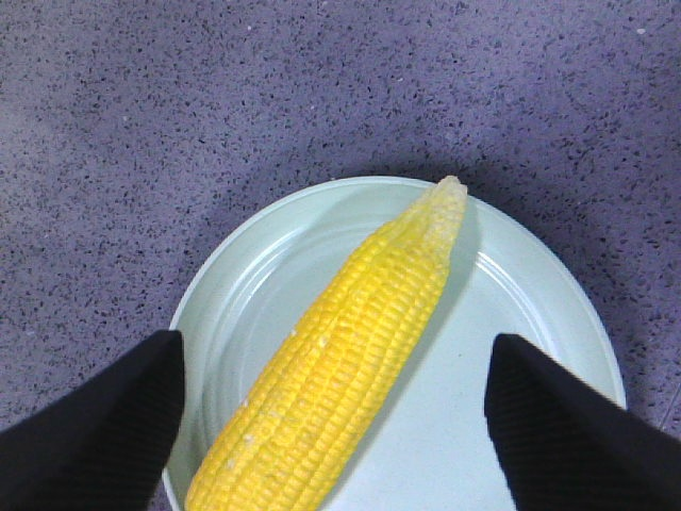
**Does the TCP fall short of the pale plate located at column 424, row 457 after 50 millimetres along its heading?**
yes

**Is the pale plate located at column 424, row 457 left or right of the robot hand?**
Should be right.

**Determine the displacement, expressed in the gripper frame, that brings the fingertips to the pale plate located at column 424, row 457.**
Move the gripper 36 millimetres right, 94 millimetres down and 73 millimetres forward.

